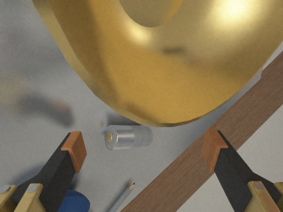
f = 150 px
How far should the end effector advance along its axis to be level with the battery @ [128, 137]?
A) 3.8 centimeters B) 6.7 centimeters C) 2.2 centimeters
C
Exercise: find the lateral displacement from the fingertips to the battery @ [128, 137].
left: 1.6 centimeters
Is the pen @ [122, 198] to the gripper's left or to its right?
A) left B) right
A
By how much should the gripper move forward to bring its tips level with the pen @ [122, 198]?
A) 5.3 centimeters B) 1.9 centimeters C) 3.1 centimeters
A
